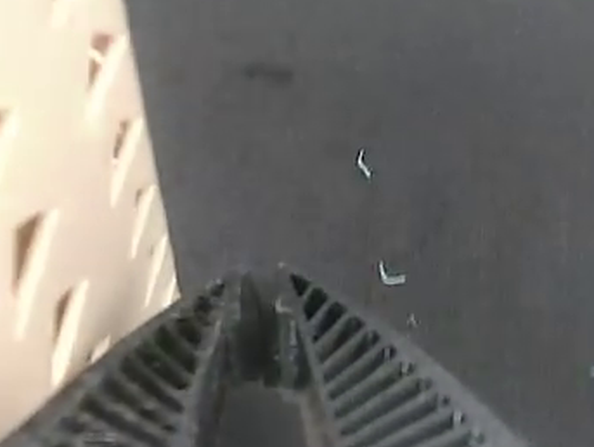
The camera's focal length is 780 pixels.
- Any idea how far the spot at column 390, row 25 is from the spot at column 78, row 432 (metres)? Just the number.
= 0.204
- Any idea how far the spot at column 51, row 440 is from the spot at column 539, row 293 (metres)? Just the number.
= 0.167
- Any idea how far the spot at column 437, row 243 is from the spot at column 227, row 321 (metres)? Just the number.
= 0.124
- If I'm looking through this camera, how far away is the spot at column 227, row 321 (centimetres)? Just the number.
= 12.0
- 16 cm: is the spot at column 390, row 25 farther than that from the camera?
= Yes
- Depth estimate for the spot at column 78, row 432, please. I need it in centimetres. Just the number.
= 9.5
